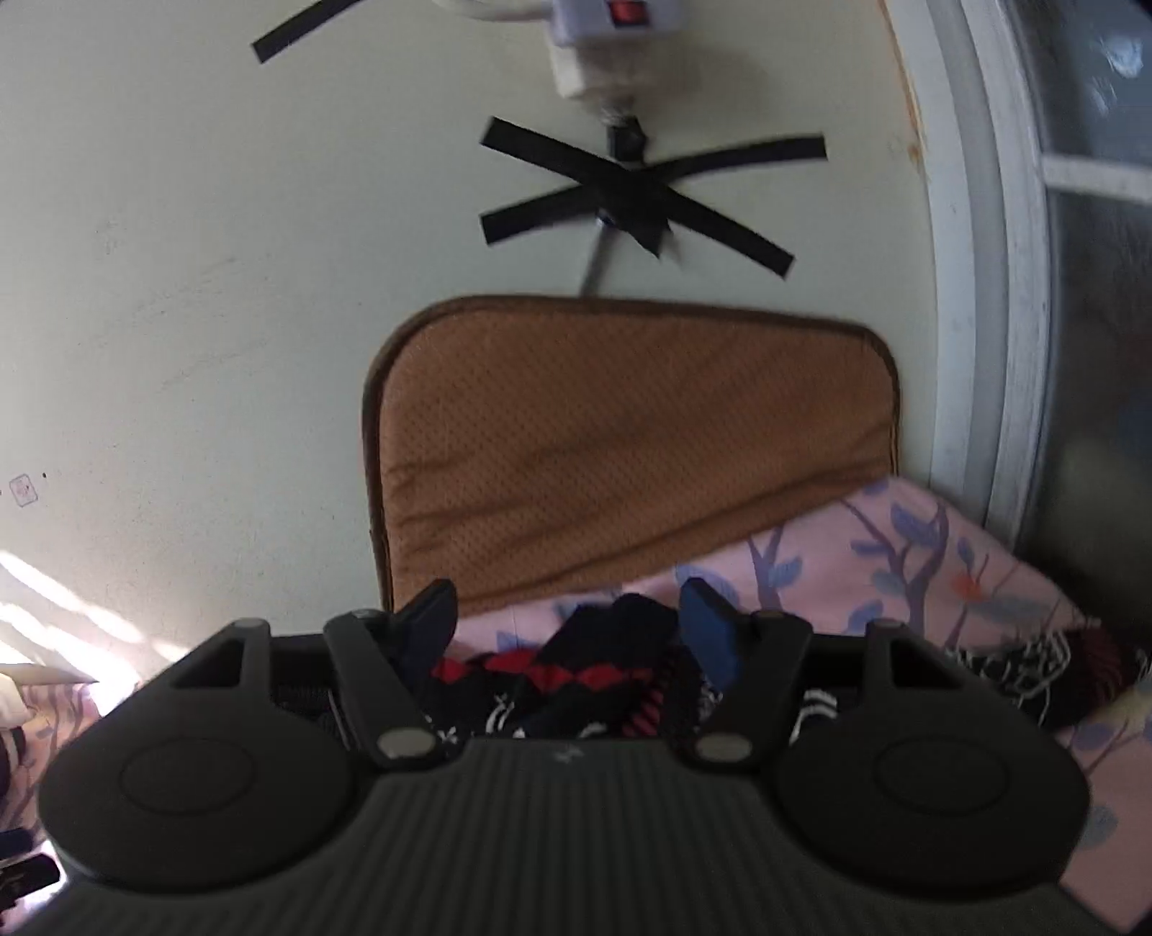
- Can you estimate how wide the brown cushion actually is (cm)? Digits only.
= 15
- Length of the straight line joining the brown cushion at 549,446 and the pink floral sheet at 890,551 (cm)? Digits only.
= 21
